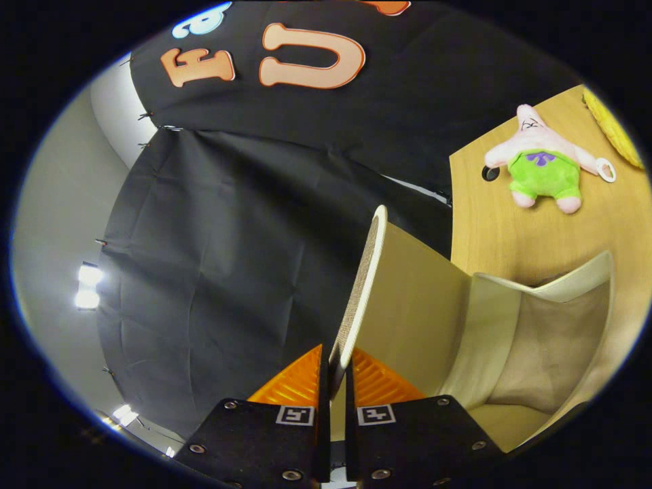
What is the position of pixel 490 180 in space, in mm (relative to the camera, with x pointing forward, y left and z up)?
(400, -384, 178)

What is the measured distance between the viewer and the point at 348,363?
0.359 ft

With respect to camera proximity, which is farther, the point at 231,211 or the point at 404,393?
the point at 231,211

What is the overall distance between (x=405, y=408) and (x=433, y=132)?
85.0 centimetres

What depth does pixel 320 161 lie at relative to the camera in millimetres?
825

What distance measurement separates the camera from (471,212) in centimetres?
47.3

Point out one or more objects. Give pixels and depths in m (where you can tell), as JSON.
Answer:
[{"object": "box", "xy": [549, 347]}, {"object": "light wooden table", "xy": [506, 231], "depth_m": 0.353}]

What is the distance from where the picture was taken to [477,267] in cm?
40.9

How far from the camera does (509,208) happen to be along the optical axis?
13.75 inches

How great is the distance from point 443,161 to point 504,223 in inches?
20.42

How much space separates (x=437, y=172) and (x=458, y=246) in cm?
49.9

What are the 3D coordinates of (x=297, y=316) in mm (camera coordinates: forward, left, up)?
(702, 96, -275)

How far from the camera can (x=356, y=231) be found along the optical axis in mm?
799

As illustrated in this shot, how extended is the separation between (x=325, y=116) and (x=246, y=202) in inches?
18.13

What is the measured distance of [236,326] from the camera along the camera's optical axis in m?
0.663

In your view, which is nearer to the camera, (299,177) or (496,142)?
(496,142)

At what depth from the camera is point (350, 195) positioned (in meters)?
0.825

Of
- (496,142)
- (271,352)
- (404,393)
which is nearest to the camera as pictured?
(404,393)
